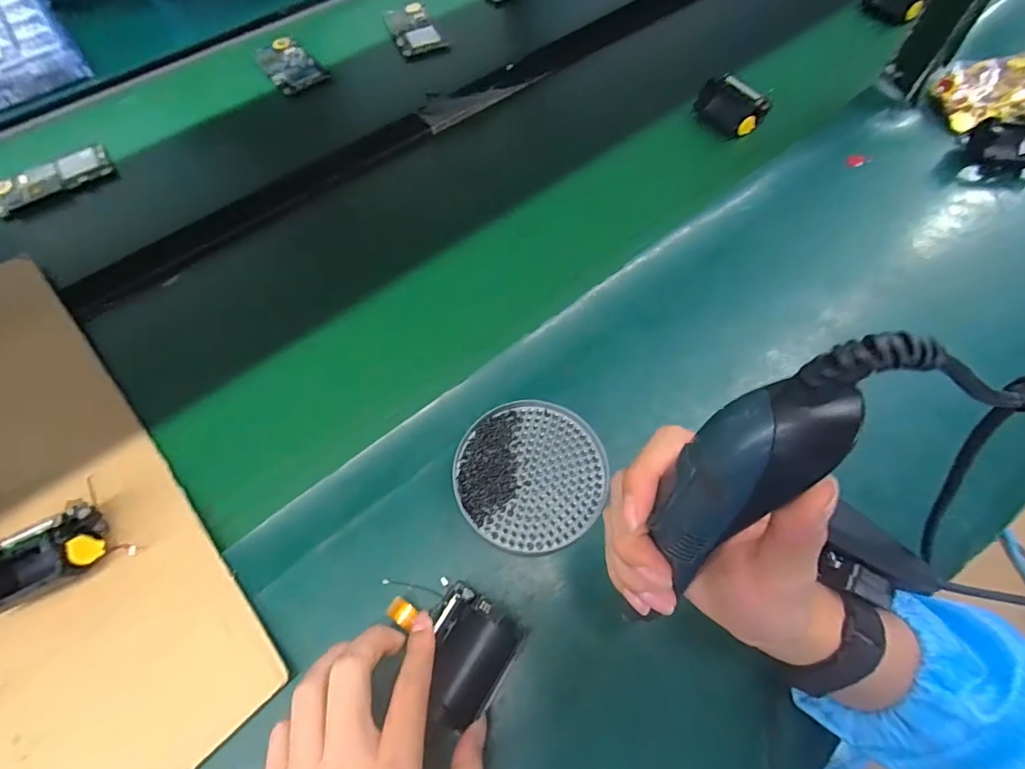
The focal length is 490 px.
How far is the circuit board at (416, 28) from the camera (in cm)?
68.7
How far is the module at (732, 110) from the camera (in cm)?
57.9
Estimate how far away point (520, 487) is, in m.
0.367
